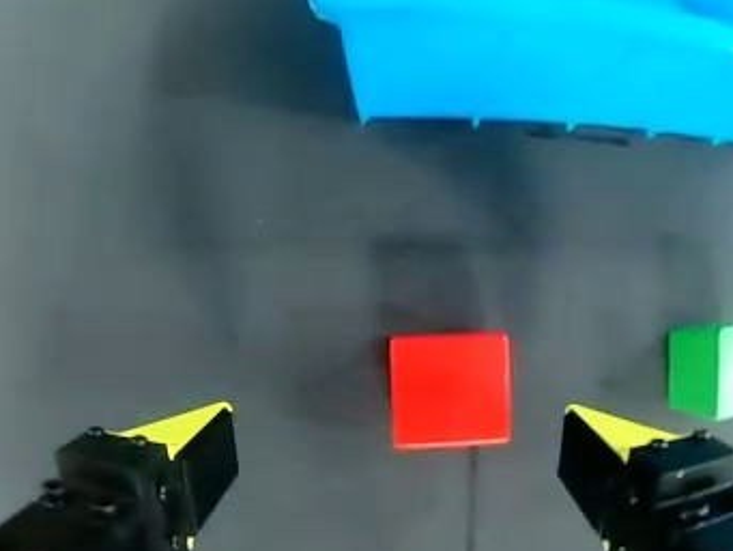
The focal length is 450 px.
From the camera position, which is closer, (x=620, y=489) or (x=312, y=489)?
(x=620, y=489)

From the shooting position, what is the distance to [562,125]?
0.461 ft

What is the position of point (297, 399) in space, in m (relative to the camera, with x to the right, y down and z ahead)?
(-0.022, 0.039, 0.137)

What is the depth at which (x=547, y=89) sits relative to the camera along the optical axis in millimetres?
114

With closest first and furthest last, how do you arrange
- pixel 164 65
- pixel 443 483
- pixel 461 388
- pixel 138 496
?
pixel 138 496 < pixel 461 388 < pixel 443 483 < pixel 164 65

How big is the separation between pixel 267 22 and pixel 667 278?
178 mm

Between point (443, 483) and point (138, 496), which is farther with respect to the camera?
point (443, 483)

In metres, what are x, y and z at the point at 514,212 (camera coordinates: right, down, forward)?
(0.048, -0.020, 0.139)

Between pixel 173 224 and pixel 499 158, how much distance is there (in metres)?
0.113

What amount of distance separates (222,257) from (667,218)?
15.6 cm

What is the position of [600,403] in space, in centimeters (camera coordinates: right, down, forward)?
(7.6, 4.4, 13.1)

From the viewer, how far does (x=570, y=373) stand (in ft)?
0.435

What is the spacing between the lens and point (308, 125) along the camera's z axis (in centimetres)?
14.7

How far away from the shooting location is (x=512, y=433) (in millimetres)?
132

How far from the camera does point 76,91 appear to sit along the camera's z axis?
0.509 feet

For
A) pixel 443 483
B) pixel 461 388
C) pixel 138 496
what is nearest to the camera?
pixel 138 496

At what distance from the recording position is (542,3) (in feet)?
0.241

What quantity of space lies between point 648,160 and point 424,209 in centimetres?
8.6

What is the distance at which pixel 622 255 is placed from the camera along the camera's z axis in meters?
0.135

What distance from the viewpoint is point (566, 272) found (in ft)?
0.446

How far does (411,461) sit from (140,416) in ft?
0.301

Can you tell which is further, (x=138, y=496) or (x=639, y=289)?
(x=639, y=289)

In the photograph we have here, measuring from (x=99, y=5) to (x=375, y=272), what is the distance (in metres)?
0.186
